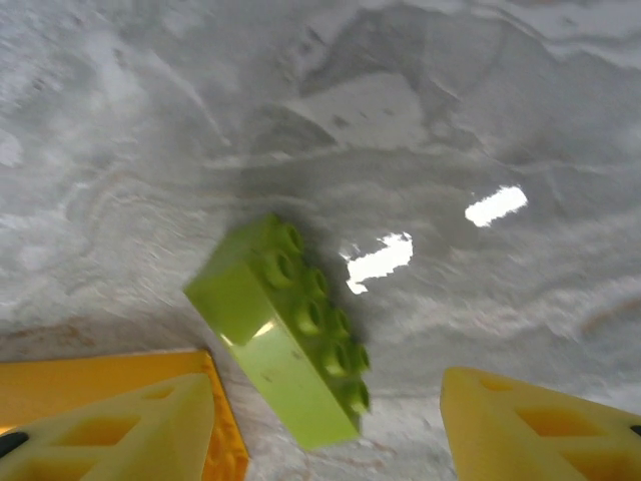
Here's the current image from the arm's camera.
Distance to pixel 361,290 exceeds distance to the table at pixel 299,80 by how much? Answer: 26 mm
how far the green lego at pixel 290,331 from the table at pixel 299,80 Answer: 64 mm
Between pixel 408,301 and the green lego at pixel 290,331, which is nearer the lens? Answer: the green lego at pixel 290,331
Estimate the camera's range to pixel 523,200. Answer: 109 mm
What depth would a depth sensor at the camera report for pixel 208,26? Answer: 97 mm
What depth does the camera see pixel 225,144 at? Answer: 110 mm
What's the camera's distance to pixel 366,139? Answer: 106 mm
